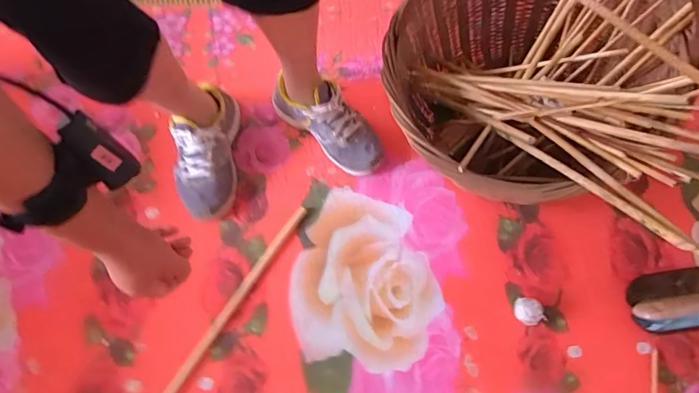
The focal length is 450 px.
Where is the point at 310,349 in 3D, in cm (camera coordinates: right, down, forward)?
(-6.0, 24.3, 71.0)

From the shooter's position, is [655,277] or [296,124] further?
[296,124]

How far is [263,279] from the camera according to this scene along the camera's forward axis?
0.755 metres

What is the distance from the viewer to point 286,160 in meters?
0.840

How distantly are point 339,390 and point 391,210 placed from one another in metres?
0.304

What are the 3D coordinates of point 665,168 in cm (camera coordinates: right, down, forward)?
(36.4, -3.1, 49.0)

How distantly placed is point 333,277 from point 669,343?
56.0 centimetres

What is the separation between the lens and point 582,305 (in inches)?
29.76

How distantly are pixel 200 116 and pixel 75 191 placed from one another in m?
0.380

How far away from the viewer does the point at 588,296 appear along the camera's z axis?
753 millimetres

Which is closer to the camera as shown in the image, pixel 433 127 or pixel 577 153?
pixel 577 153

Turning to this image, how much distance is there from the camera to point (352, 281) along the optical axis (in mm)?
744

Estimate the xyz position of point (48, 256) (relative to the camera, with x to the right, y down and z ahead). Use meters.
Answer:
(-0.494, 0.100, 0.773)

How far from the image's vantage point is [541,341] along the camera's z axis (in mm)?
694

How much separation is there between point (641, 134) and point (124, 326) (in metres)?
0.794

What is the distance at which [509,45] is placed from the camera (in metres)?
0.839

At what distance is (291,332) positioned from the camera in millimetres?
721

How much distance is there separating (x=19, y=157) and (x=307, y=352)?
19.08 inches

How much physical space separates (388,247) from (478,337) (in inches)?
8.05

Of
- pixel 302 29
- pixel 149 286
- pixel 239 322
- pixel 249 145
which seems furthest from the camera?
pixel 249 145

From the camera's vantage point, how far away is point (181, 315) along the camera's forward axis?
0.745 metres

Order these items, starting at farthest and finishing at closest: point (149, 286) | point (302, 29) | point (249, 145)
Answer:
point (249, 145)
point (302, 29)
point (149, 286)

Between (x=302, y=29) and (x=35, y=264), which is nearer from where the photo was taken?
(x=302, y=29)
